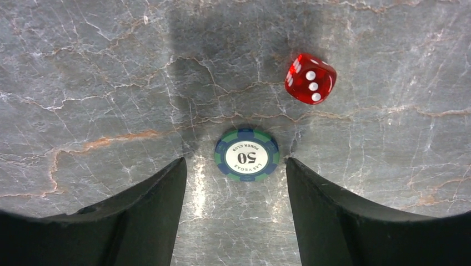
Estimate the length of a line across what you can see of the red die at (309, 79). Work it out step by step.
Physical size ≈ 1.9 cm
Opposite edges: (299, 100), (320, 60)
Size in the image = √((320 - 299)² + (100 - 60)²) = 45 px
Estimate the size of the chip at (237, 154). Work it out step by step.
Physical size ≈ 3.9 cm
Opposite edges: (214, 154), (279, 154)
Size in the image = 279 - 214 = 65 px
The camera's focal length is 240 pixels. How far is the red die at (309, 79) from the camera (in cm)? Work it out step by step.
Distance = focal length · physical size / size in the image = 240 · 1.9 / 45 = 10.1 cm
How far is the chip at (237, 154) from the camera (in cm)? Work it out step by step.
Distance = focal length · physical size / size in the image = 240 · 3.9 / 65 = 14.4 cm
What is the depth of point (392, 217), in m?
0.061
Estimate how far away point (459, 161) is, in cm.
14.5
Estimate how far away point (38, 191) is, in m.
0.181
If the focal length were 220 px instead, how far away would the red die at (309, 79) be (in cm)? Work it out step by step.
Distance = focal length · physical size / size in the image = 220 · 1.9 / 45 = 9.3 cm
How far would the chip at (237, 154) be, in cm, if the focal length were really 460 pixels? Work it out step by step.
Distance = focal length · physical size / size in the image = 460 · 3.9 / 65 = 27.6 cm
